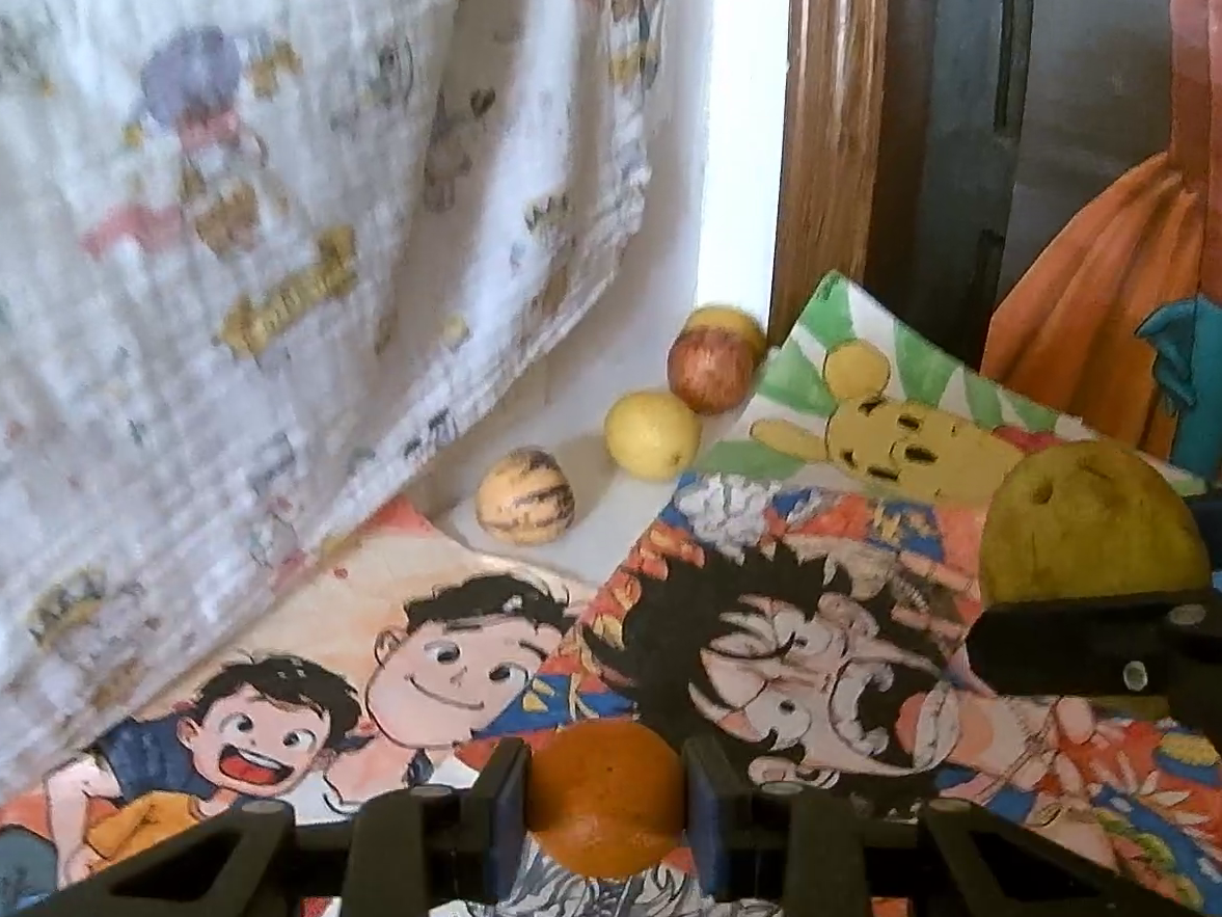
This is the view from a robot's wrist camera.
How far do you reckon the cloth at (186, 185) is from the orange fruit at (607, 785)? (in millimeters)
Answer: 235 mm
How about the yellow fruit at (653, 433), does it exceed 30 mm across? Reply YES or NO.
Answer: YES
In this picture, how far from the camera is the yellow fruit at (653, 433)? (in millimeters)
Answer: 459 mm
Which one is less deep in the scene, the cloth at (186, 185) or the orange fruit at (607, 785)?
Answer: the orange fruit
